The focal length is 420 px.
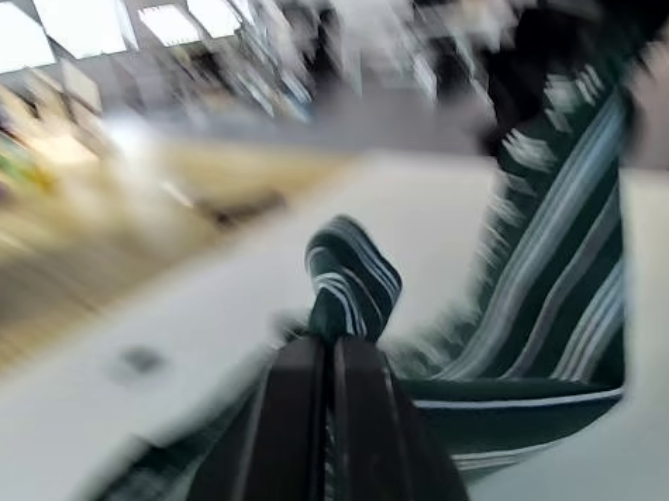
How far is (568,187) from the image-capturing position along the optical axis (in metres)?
0.194

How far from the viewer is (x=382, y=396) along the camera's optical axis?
0.229 ft

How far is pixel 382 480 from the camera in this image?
55 millimetres

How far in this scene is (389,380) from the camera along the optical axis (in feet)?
0.244

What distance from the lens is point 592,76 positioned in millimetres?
198

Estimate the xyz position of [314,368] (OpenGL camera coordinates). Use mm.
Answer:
(-4, -22, -76)

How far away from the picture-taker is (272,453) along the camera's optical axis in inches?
2.32

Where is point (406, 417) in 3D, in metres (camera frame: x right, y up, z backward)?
(0.012, -0.027, -0.066)

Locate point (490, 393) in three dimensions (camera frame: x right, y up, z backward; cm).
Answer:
(5.4, -4.9, -14.4)

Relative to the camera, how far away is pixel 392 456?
5.9 centimetres

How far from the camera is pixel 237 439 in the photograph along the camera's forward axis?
62 millimetres

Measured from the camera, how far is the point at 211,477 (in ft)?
0.185
